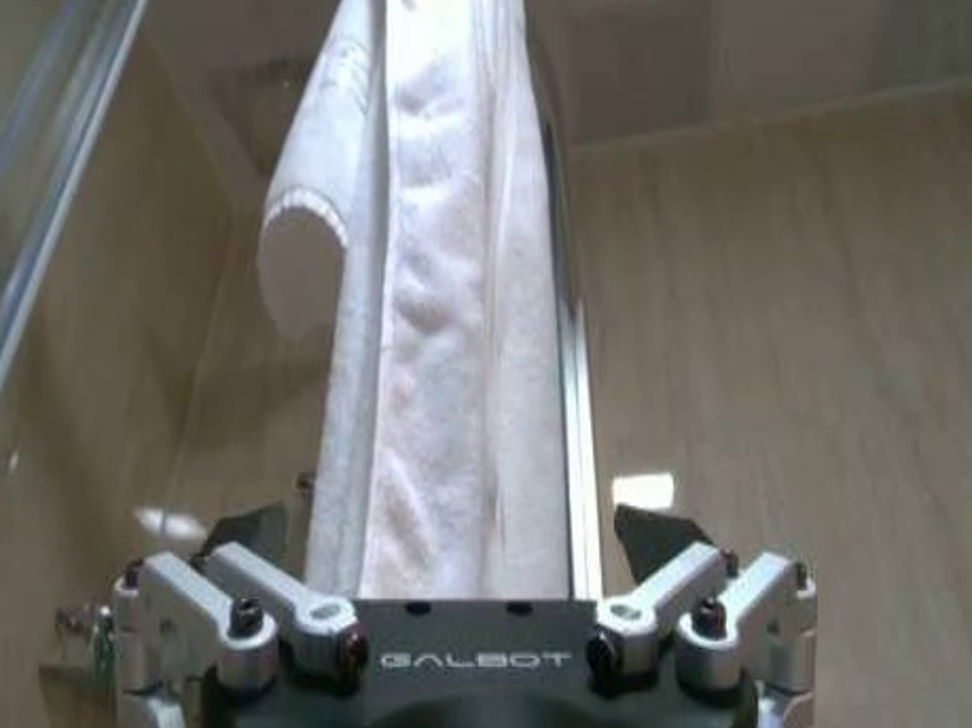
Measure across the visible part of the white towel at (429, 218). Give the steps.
Physical size ≈ 27.3 cm
Edge pixels: (261, 233), (548, 208)
Size in pixels = √((548 − 261)² + (233 − 208)²) = 288 px
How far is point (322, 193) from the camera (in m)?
0.614
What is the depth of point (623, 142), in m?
1.581
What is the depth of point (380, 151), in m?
0.619
